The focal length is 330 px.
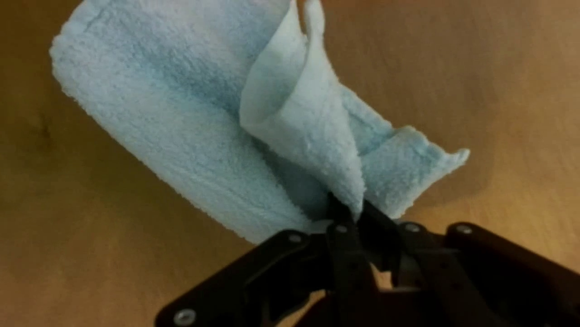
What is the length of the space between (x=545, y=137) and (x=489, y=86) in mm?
37

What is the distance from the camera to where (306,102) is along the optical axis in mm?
143

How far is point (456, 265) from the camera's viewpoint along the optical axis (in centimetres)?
9.4

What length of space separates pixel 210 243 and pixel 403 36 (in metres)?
0.164

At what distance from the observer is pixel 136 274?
22.3 centimetres

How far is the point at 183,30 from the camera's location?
157 mm

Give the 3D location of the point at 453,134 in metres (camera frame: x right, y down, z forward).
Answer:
(0.084, -0.016, 0.173)

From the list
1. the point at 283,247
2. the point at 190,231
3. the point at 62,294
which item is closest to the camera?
the point at 283,247

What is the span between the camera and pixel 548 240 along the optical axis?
0.553 ft

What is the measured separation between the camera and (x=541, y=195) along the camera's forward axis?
6.58 inches

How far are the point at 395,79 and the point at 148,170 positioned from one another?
0.522 ft

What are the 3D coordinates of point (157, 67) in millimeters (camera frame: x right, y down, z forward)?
(-66, -47, 162)

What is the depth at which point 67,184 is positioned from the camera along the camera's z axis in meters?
0.228

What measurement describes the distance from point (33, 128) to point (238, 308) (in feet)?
0.740

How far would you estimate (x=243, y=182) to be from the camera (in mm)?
164

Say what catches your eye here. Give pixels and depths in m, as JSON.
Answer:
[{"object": "towel", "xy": [181, 136], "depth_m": 0.163}]

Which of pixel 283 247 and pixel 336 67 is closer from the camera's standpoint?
pixel 283 247

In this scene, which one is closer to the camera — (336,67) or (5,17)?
(336,67)
